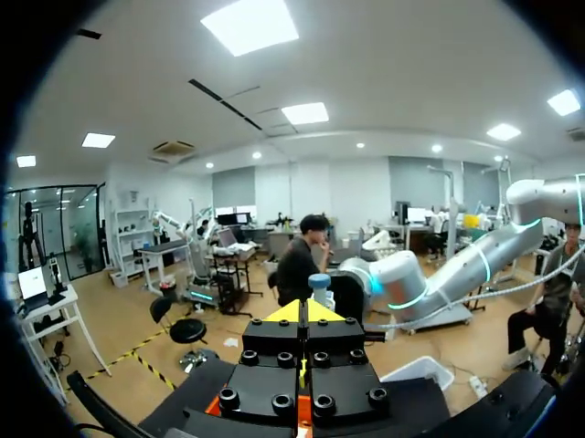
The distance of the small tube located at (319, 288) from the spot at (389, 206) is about 5.07 m.
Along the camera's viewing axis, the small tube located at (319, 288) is 0.15 m out.
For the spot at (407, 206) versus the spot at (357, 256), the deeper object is the spot at (407, 206).
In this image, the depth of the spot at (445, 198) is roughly 4.27 m.
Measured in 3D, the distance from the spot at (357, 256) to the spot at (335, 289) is 1.48 m.
